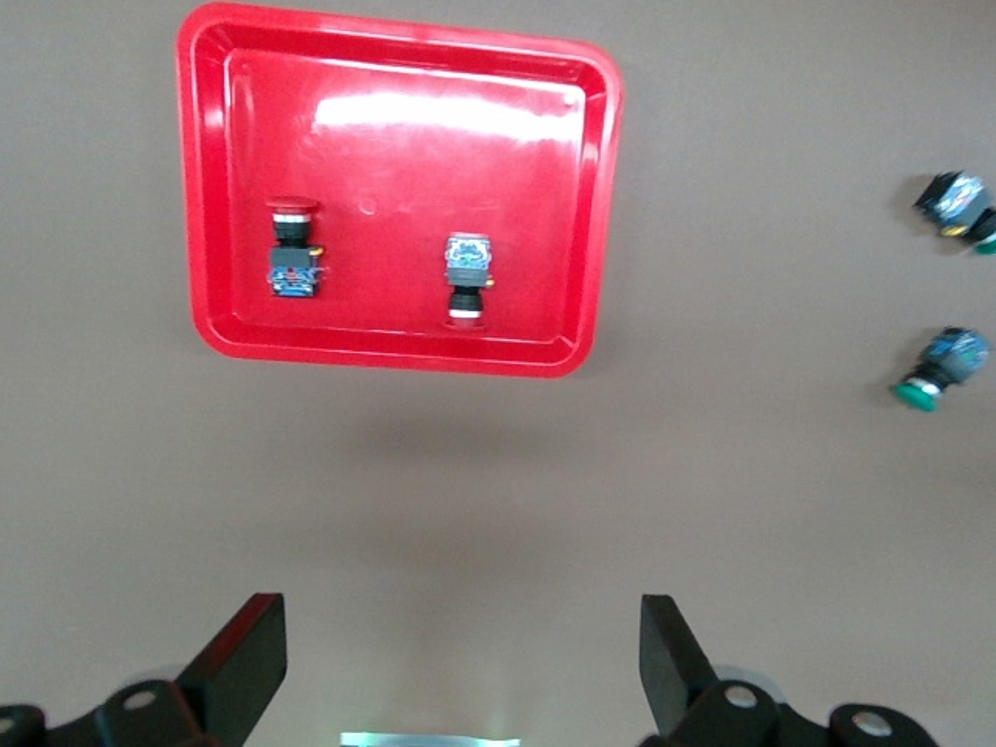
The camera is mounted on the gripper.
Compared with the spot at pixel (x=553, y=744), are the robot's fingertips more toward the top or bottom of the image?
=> Top
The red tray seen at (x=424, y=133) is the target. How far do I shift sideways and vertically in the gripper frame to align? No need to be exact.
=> Left by 5 centimetres and up by 23 centimetres
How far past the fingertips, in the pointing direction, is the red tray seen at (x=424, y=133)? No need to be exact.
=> 34 centimetres
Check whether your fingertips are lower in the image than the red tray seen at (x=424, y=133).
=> Yes
